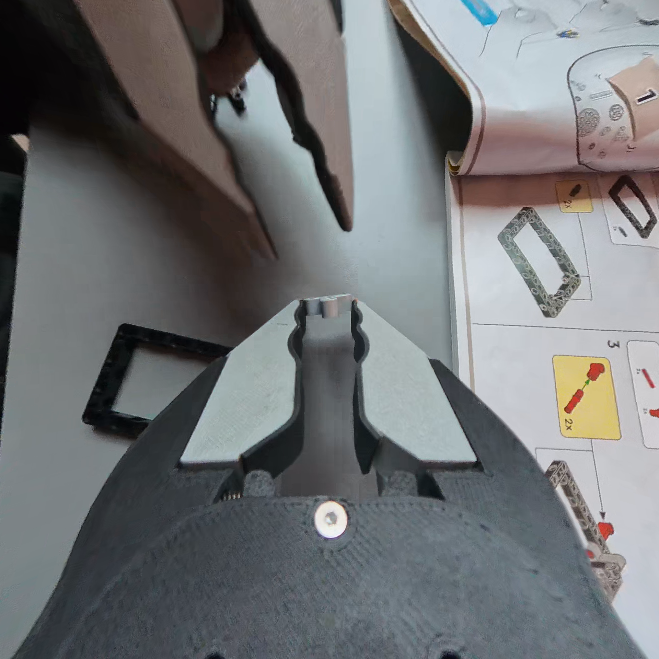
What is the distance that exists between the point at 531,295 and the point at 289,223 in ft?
0.499

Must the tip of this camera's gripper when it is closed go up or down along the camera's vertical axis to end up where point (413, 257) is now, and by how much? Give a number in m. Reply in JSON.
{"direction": "up", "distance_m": 0.031}

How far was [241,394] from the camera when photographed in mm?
80

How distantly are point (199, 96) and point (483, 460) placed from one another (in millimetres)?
136

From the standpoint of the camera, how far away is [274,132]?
0.196 metres

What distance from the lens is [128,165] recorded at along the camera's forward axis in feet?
0.632

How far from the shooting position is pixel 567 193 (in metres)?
0.173

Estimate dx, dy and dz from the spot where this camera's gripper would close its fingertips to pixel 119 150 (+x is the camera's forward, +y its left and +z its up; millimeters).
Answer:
(43, 148, 112)

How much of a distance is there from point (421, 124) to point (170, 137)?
6.86 inches

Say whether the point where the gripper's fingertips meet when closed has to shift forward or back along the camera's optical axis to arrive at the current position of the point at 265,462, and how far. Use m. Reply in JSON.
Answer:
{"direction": "back", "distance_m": 0.086}

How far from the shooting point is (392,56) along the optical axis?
0.209m

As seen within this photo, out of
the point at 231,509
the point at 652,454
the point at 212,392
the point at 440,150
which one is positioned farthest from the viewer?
the point at 440,150

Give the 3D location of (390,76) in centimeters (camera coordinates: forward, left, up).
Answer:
(20.5, -4.5, 18.8)

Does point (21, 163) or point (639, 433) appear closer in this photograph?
point (639, 433)

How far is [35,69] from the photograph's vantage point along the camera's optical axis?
20.9 centimetres

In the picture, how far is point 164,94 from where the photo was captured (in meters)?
0.089

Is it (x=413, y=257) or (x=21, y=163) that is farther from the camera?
(x=21, y=163)

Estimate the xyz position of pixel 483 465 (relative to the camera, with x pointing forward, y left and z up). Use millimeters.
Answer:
(63, -35, -31)

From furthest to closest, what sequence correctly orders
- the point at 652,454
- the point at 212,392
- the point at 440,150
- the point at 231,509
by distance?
the point at 440,150
the point at 652,454
the point at 212,392
the point at 231,509

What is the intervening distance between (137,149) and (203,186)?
14.8 cm

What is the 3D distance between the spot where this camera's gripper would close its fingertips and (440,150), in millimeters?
137

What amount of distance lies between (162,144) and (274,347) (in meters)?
0.079

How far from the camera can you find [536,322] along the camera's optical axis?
156 mm

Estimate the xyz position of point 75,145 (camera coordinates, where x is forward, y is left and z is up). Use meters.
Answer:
(0.197, 0.181, 0.131)

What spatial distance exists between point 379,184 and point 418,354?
0.137 meters

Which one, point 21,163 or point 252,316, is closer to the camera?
point 252,316

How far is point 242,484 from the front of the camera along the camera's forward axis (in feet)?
0.211
